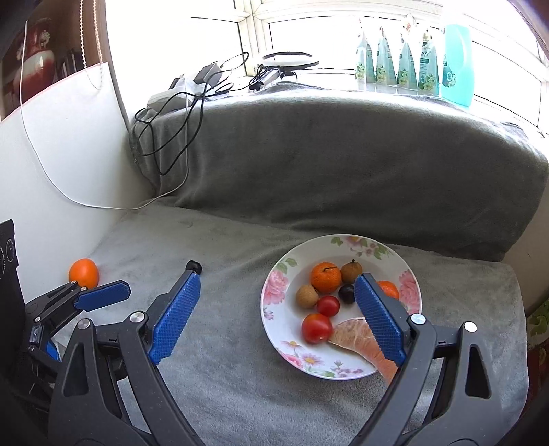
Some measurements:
**Depth comparison between the plate at (275, 319) and point (106, 118): which is farther?**
point (106, 118)

**Checking: how far is point (392, 106) from point (106, 118)?**
around 0.555 m

**what is distance of point (324, 61) to the camera**
around 0.779 m

**Kindly provide the distance between point (405, 265) and the plate at (275, 319).**
around 0.164 m

**For this image, determine the depth of point (405, 265).**
around 0.215 m

